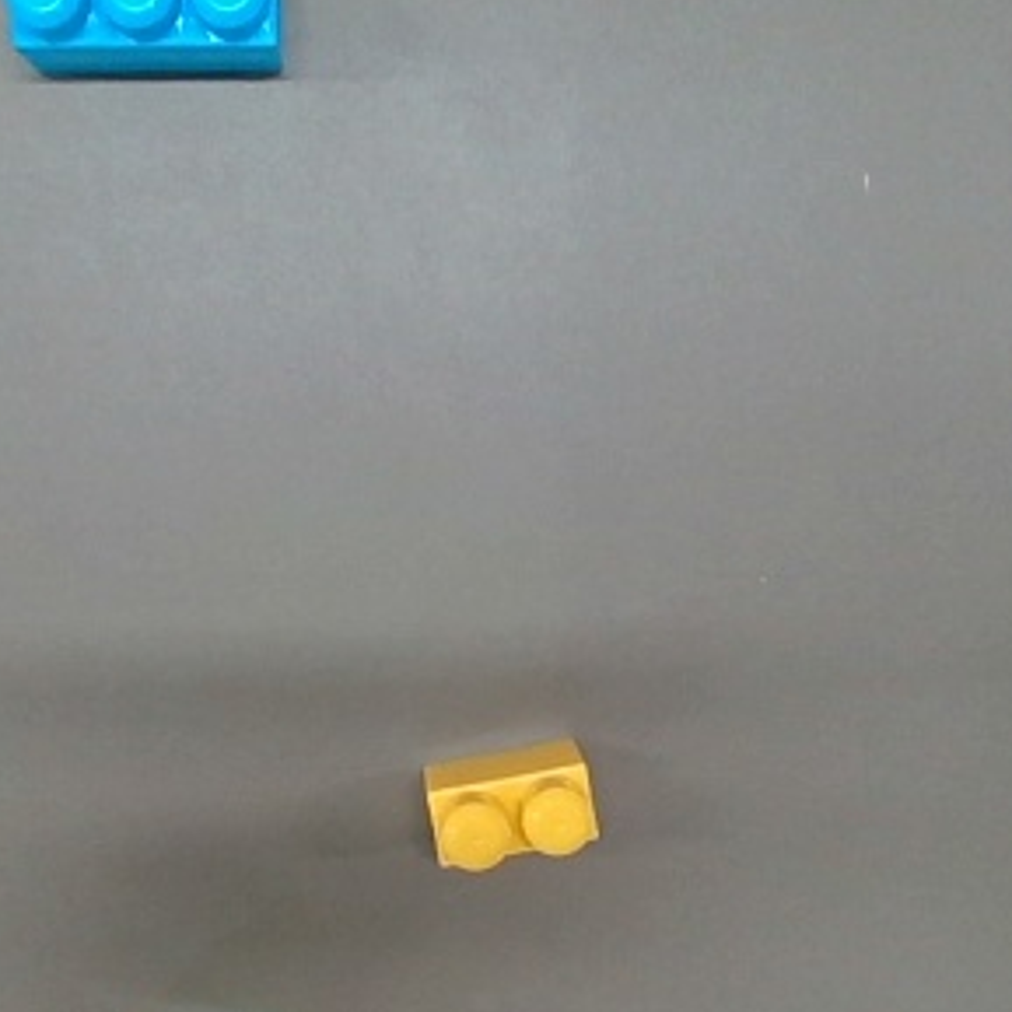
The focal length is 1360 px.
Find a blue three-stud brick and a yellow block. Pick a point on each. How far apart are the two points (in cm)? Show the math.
Blue three-stud brick: at (92, 12), depth ~ 47.3 cm
Yellow block: at (502, 800), depth ~ 51.3 cm
Difference in the image plane ~ 31.7 cm
Depth difference = 51.3 - 47.3 = 4.0 cm
Total distance = sqrt(difference in the image plane**2 + depth difference**2) = sqrt(31.7**2 + 4.0**2) = 32.0 cm
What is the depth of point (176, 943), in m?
0.567
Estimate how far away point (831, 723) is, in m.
0.552
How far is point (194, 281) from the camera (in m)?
0.525
